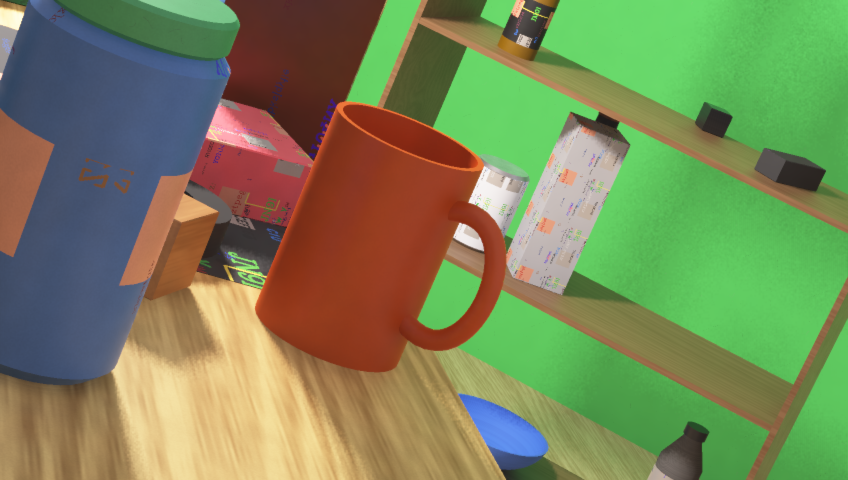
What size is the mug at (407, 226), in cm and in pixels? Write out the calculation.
Real span: about 12.2 cm
Endpoints: (349, 368), (445, 134)
Span in pixels = sqrt((445 - 349)^2 + (368 - 134)^2) = 253 px
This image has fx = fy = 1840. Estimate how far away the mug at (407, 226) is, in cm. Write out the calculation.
Distance = focal length * real span / span in pixels = 1840 * 12.2 / 253 = 88.7 cm
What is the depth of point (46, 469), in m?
0.629
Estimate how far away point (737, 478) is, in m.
3.434
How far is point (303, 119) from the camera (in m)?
1.068
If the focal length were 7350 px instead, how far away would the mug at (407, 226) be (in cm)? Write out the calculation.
Distance = focal length * real span / span in pixels = 7350 * 12.2 / 253 = 354.4 cm
